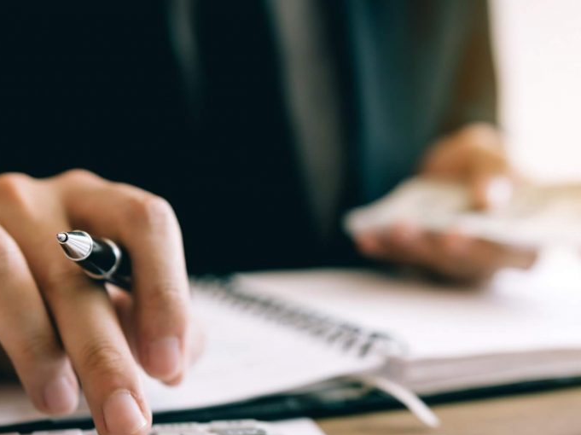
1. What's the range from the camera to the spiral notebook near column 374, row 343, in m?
0.453 meters.
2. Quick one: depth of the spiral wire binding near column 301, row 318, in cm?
51.1 centimeters.
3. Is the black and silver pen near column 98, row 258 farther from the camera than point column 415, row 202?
No
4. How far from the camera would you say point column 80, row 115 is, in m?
Maybe 0.763 meters.
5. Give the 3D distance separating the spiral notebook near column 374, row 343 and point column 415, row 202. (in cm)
That's roughly 26.6 centimeters.
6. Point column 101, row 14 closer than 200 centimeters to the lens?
Yes
